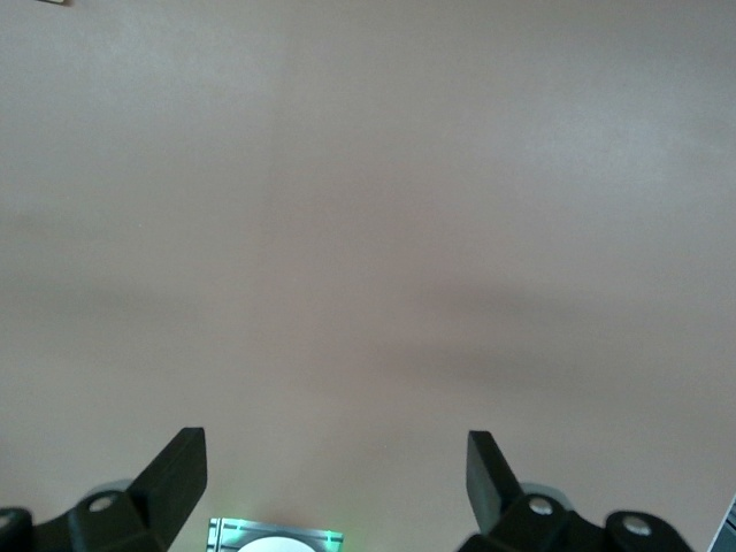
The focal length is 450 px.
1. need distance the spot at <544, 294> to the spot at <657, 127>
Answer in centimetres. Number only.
23.3
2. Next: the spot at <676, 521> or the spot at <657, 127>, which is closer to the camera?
spot at <657, 127>
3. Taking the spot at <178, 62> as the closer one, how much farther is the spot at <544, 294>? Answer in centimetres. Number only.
8.6
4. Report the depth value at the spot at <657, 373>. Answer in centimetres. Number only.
59.8
